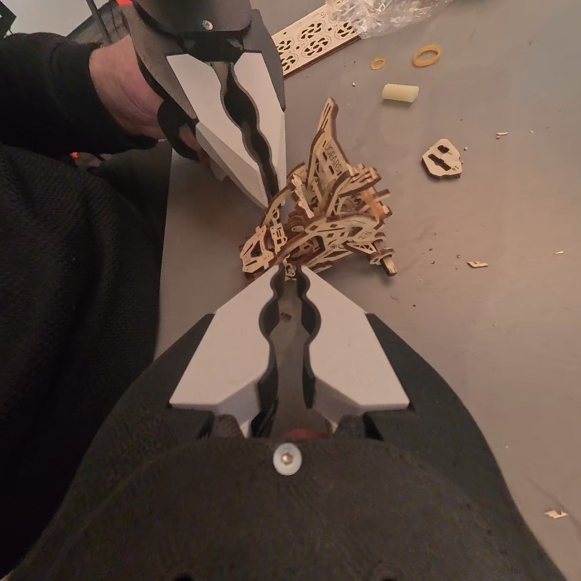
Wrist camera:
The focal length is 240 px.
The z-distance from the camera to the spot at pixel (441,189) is 0.162 m.
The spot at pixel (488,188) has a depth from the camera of 0.151 m.
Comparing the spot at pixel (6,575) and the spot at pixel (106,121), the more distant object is the spot at pixel (106,121).
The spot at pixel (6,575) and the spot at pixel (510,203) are 0.381 m apart.
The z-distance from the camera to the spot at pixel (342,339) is 0.083 m.
